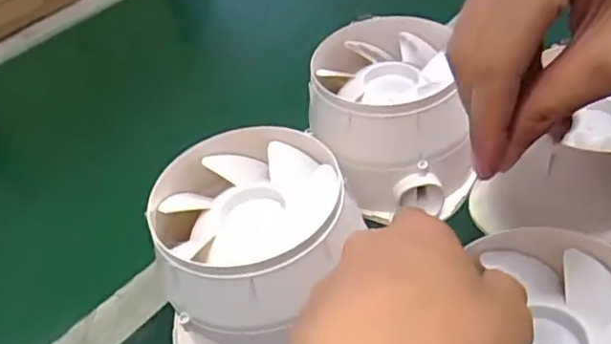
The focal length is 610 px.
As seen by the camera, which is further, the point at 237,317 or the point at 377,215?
the point at 377,215

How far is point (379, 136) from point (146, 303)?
0.650ft

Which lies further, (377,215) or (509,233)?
(377,215)

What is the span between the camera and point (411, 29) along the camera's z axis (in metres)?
0.475

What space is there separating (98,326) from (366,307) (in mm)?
309

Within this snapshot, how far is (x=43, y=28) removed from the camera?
2.502ft

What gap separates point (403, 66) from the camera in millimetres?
461

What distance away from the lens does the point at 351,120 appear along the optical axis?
0.414m

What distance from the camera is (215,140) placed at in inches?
15.78

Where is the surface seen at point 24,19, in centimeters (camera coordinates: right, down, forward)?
(-31.6, -17.3, 75.1)

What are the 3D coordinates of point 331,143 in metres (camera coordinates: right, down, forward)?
(0.020, -0.020, 0.434)

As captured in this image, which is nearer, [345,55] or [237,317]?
[237,317]

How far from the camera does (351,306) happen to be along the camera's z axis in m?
0.174

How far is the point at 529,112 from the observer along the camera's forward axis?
0.224m

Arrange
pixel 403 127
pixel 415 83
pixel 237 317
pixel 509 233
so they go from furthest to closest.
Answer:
pixel 415 83
pixel 403 127
pixel 237 317
pixel 509 233

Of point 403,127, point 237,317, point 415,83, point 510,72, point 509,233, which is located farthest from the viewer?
point 415,83

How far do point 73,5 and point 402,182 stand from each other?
1.773ft

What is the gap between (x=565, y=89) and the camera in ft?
0.710

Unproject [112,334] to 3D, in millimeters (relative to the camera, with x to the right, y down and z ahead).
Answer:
(-127, 109, 424)

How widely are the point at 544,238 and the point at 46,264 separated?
817 mm

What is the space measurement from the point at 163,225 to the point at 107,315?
0.106m

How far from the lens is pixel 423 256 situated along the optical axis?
19.4cm
